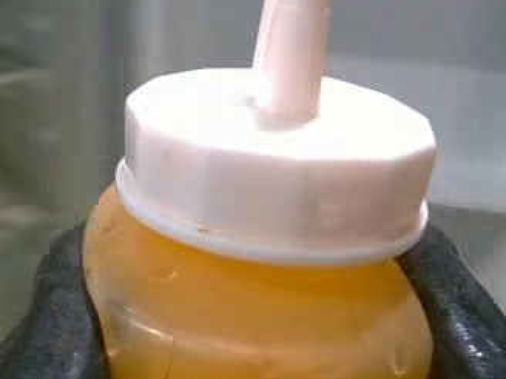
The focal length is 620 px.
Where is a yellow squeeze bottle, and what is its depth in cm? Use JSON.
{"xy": [267, 338], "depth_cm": 5.9}
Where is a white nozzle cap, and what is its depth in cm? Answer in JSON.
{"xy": [275, 160], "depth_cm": 5.6}
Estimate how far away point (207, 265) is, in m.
0.062
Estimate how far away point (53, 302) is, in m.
0.068
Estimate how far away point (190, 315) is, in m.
0.060
